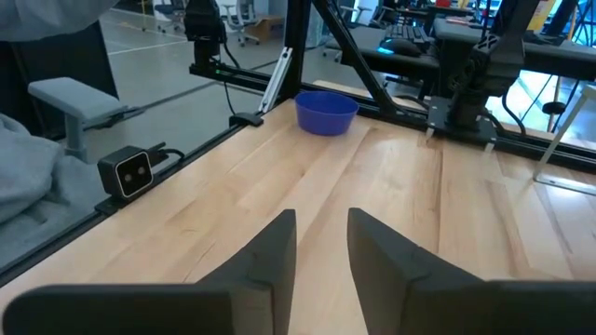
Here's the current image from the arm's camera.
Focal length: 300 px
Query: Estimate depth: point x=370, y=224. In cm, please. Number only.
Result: 8.9
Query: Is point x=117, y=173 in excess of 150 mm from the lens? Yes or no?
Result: yes
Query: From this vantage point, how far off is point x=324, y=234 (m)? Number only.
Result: 0.336
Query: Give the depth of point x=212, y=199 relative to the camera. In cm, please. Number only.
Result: 36.8
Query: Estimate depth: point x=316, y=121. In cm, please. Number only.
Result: 53.1
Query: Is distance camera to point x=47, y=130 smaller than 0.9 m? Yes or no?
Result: no
